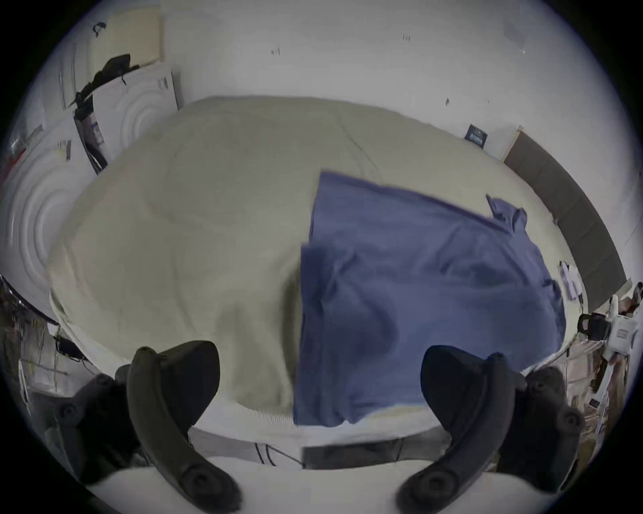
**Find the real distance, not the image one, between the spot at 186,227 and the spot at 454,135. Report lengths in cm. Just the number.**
135

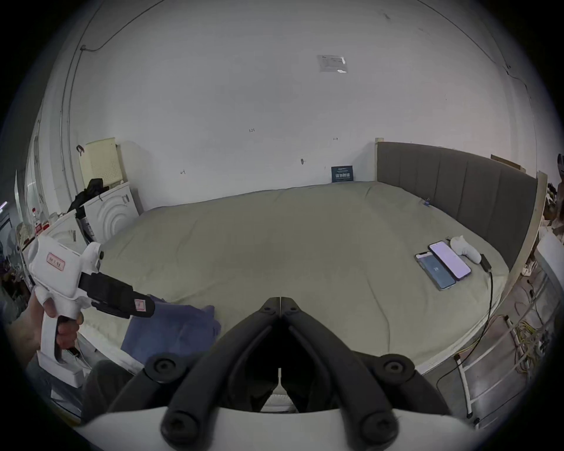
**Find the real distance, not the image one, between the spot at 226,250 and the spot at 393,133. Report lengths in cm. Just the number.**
148

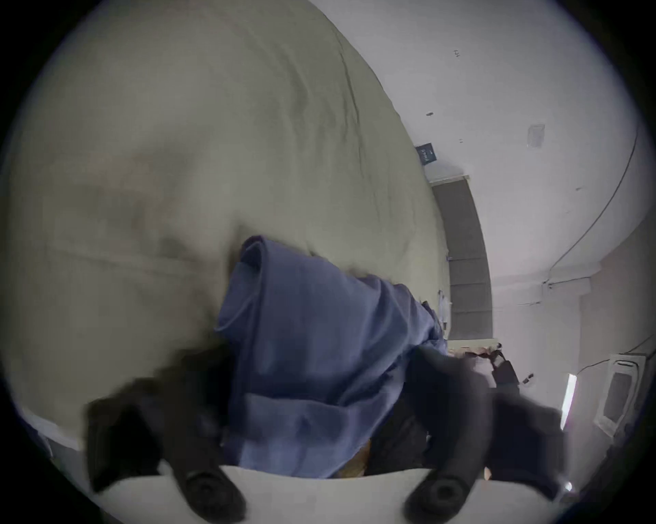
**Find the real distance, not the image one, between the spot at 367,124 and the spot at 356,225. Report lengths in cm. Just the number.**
23

